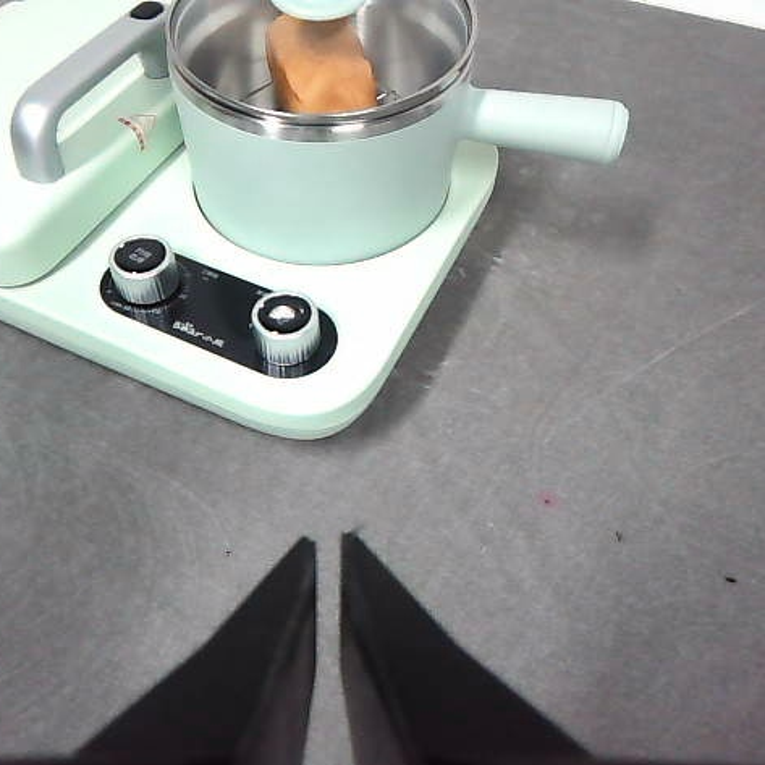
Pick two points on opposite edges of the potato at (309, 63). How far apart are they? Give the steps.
True size ≈ 5.5 cm
Edge pixels: (269, 63), (369, 63)
Size in the image = 369 − 269 = 100 px
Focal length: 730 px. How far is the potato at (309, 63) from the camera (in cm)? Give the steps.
Depth = focal length × true size / size in the image = 730 × 5.5 / 100 = 40.1 cm
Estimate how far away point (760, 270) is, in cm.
47.4
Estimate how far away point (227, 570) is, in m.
0.36
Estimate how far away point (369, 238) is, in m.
0.39
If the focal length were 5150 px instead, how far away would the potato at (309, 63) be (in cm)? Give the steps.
Depth = focal length × true size / size in the image = 5150 × 5.5 / 100 = 283.2 cm
